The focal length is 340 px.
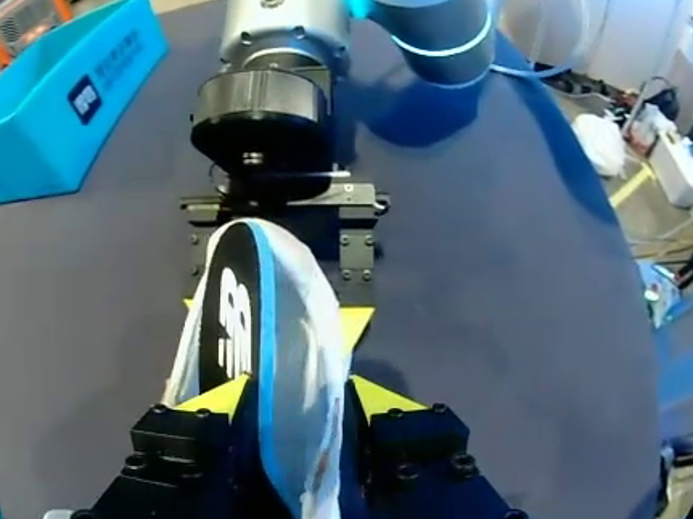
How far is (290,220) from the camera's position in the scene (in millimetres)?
197

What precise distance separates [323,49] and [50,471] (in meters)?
0.411

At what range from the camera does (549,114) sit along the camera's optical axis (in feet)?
1.231

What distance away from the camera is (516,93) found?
0.395m

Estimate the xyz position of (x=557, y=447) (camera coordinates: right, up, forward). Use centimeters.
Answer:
(16.7, -14.3, 19.5)

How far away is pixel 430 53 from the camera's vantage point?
24.8cm

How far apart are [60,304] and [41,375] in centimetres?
7.7

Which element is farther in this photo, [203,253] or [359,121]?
[359,121]

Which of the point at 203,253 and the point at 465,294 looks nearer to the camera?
the point at 203,253

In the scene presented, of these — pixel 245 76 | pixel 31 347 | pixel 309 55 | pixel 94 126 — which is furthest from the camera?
pixel 94 126

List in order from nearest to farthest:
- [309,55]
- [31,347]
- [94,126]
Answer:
[309,55]
[31,347]
[94,126]

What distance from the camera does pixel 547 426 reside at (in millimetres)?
204

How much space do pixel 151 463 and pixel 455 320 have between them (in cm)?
22.6

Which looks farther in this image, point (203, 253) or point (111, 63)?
point (111, 63)

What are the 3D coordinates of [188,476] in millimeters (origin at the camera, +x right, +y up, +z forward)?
(-35, -52, 62)

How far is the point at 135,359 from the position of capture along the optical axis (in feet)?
0.751

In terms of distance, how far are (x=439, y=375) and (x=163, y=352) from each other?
0.692ft

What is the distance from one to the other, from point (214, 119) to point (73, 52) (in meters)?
0.359

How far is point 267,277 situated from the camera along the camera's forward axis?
4.68 inches

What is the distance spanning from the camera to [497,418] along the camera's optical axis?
0.210 meters

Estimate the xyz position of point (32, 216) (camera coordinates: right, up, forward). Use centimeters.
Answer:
(-40.8, 5.5, 30.2)

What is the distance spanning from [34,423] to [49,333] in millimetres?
95

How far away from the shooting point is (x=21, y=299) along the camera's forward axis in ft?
0.808
